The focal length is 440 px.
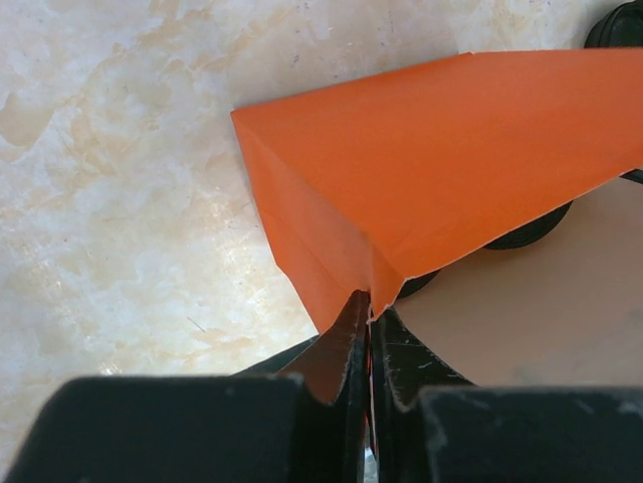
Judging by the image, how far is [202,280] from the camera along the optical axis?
0.365m

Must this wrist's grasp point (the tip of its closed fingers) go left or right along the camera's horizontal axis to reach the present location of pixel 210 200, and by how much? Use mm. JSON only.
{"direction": "left", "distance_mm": 102}

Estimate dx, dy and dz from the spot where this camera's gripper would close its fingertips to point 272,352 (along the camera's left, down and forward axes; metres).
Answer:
(0.060, 0.082, 0.254)

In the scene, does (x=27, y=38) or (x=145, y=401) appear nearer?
(x=145, y=401)

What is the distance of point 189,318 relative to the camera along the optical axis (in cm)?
37.2

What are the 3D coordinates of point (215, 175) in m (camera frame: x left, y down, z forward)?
(0.080, -0.051, 0.345)

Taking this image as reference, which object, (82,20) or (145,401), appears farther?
(82,20)

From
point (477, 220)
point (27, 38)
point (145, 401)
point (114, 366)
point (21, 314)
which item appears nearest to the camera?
point (145, 401)

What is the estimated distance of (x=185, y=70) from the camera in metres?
0.320

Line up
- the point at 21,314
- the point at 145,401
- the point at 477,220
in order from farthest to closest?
the point at 21,314
the point at 477,220
the point at 145,401

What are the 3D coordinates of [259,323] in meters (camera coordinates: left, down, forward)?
(0.053, 0.072, 0.390)

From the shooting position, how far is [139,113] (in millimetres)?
320

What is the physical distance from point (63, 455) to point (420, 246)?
0.097 metres

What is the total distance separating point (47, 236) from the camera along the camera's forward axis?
1.073ft

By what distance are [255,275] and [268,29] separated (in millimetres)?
193

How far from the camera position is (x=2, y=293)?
1.080 feet

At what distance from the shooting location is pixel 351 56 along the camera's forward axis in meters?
0.346

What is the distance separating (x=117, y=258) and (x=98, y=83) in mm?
124

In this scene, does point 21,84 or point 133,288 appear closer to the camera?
point 21,84

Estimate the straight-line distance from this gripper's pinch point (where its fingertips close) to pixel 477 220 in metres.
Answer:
0.047

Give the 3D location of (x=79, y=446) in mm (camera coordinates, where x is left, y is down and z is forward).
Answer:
(17, 14, 32)

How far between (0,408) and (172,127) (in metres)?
0.247

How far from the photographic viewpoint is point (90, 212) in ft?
1.081

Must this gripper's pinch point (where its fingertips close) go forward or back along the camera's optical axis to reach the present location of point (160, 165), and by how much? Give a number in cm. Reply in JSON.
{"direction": "forward", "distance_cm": 18.5}

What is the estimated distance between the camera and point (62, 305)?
1.124ft

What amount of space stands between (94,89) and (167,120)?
47 mm

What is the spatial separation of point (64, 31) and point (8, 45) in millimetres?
33
